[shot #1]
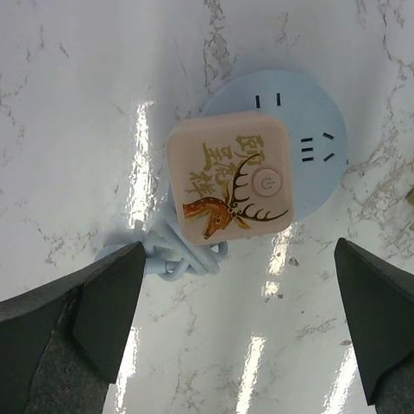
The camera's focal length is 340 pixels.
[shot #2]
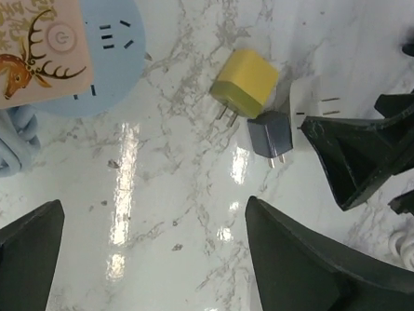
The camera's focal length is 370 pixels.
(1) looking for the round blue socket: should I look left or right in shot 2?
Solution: Left.
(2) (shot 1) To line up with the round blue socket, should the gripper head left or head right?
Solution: Right.
